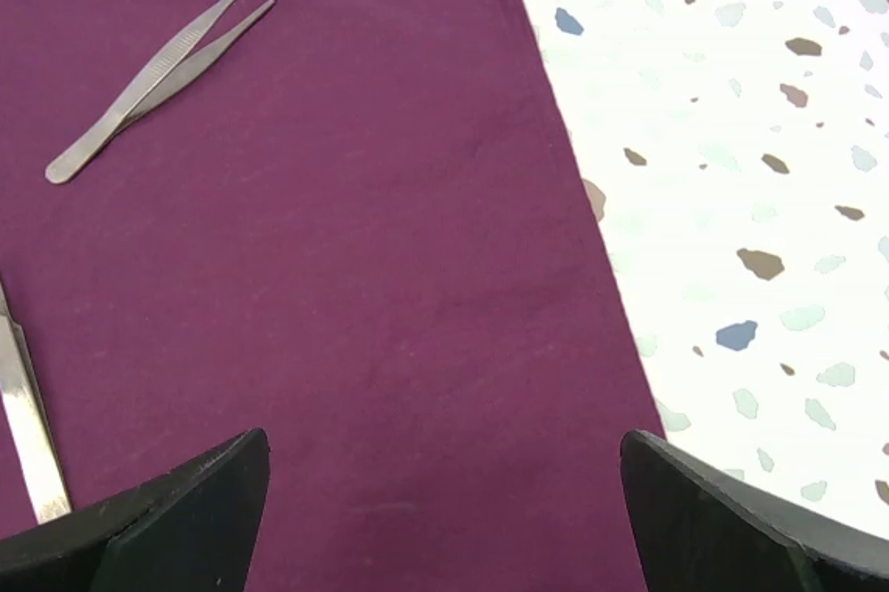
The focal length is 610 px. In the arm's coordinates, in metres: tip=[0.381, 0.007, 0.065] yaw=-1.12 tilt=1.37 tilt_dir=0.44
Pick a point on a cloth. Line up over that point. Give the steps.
Cloth: pixel (338, 250)
Where the gripper would land: (436, 504)
Gap right in the image ≈ -0.038 m
Gap up in the image ≈ 0.095 m
Image right, in the arm's axes = (cos(yaw), sin(yaw)) = (cos(-1.12), sin(-1.12)) = (0.436, -0.900)
Image up, in the arm's axes = (-sin(yaw), cos(yaw)) = (0.900, 0.436)
Move = gap right · image right + gap up · image up = -0.038 · (0.436, -0.900) + 0.095 · (0.900, 0.436) = (0.069, 0.076) m
New position = tip + move = (0.381, 0.007) + (0.069, 0.076) = (0.450, 0.083) m
Length of the move = √(0.069² + 0.076²) = 0.103 m
Lined up to begin with (within 0.02 m)? 0.103 ≥ 0.02, so no
